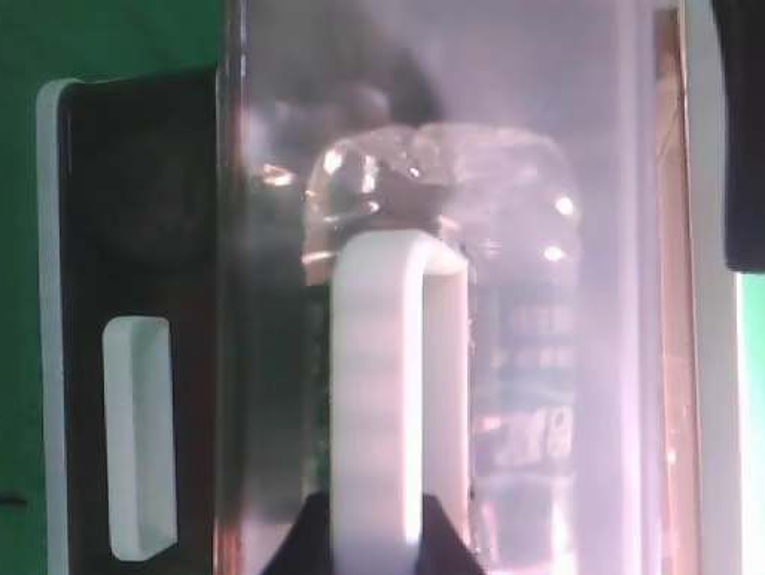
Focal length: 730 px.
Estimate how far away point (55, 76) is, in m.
0.345
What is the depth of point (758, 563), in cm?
45.9
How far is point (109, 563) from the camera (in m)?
0.320
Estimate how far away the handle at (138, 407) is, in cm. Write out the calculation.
Actual size: about 9.6 cm
Opposite edges: (135, 316), (144, 558)
Apparent size = sqrt((144 - 135)^2 + (558 - 316)^2) = 242 px
Depth = focal length * actual size / apparent size = 730 * 9.6 / 242 = 29.0 cm
